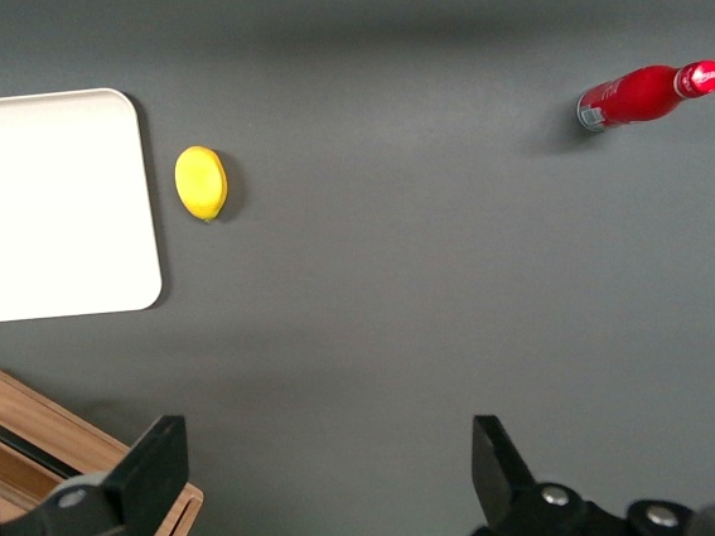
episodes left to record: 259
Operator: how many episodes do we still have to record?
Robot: There are 259 episodes left to record.
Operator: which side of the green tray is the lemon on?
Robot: the right side, but the tray is white
Operator: how much deeper in the frame is the point at (701, 362) than the point at (22, 466)
Report lengths in inches.
Robot: 4.4 inches
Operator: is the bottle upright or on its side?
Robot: on its side
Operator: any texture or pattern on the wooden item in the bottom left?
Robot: It has a light brown wood grain.
Operator: How far do you reckon the point at (424, 298) is from the point at (613, 290) (inches)?
Robot: 9.5 inches
